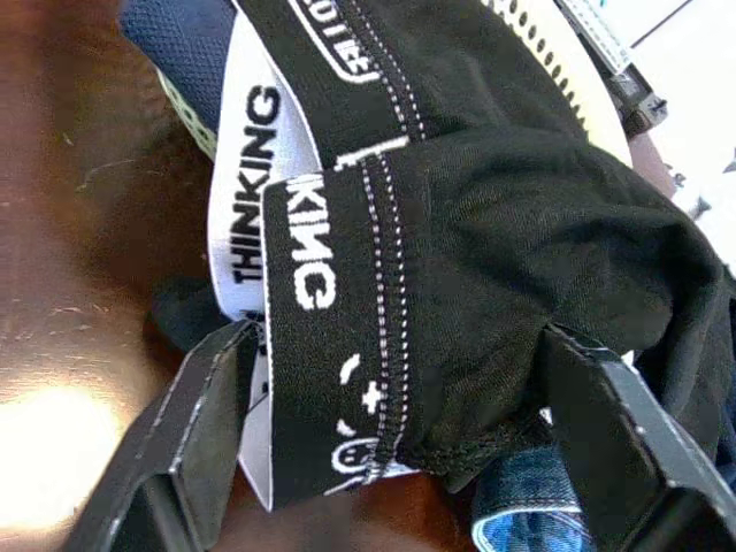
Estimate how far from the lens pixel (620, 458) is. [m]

0.074 metres

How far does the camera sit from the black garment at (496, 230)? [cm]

10.3 centimetres

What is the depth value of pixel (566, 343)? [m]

0.096 metres

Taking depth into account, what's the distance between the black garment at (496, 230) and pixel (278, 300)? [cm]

4.9 centimetres

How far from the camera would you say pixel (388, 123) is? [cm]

11.5 centimetres

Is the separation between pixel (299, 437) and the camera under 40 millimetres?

no

